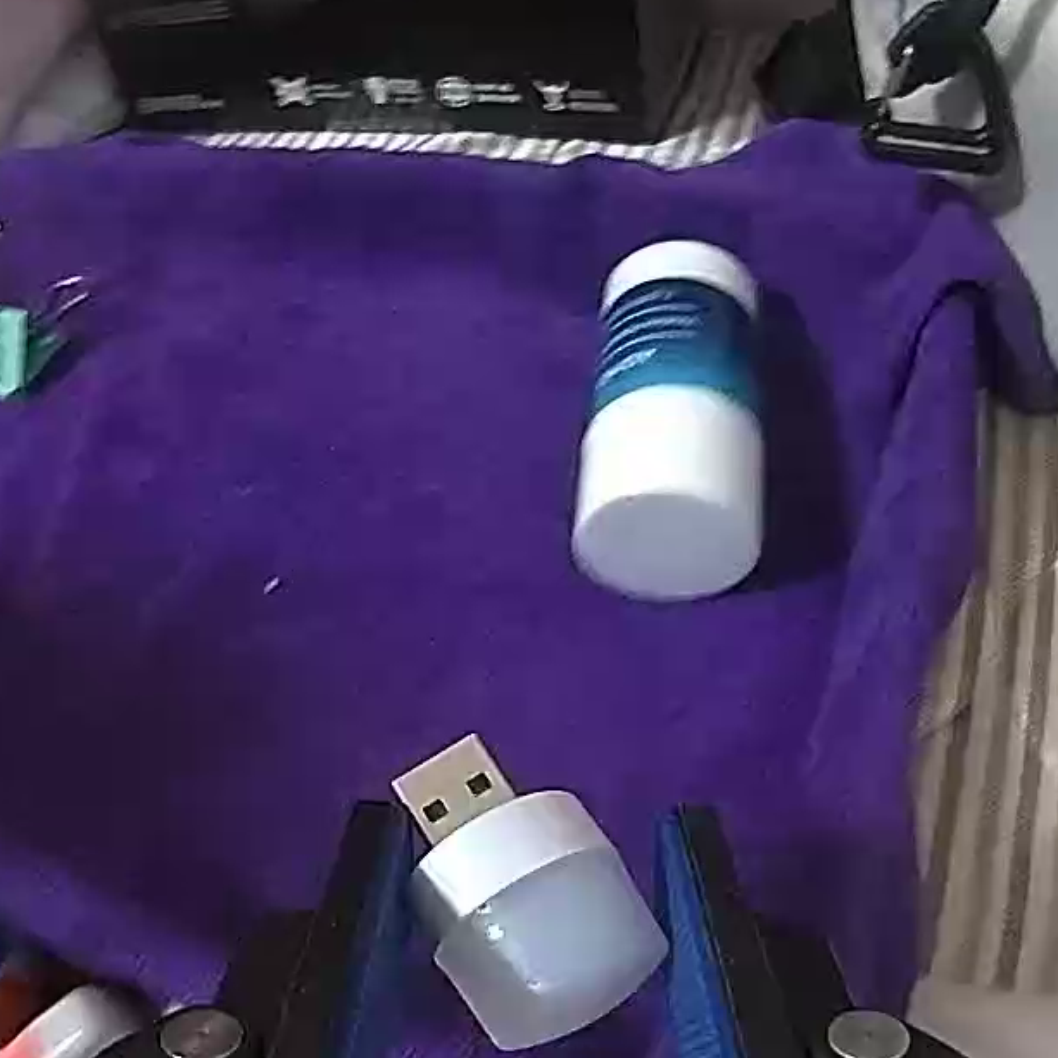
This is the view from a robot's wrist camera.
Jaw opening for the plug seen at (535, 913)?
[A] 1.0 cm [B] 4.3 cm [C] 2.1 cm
[C]
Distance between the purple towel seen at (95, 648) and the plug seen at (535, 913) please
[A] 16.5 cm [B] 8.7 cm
[A]
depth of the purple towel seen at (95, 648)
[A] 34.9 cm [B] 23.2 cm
[B]
